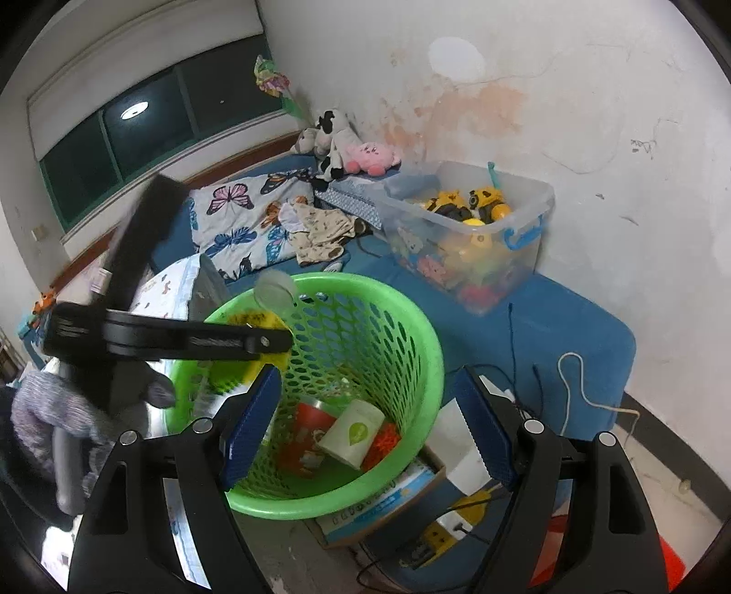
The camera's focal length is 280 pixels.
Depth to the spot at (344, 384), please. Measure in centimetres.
43.1 cm
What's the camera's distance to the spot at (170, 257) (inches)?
43.1 in
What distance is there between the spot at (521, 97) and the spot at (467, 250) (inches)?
16.5 in
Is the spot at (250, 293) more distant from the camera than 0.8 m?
Nope
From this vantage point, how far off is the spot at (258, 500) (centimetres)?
14.0 cm
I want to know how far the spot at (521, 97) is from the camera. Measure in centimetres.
46.9 cm
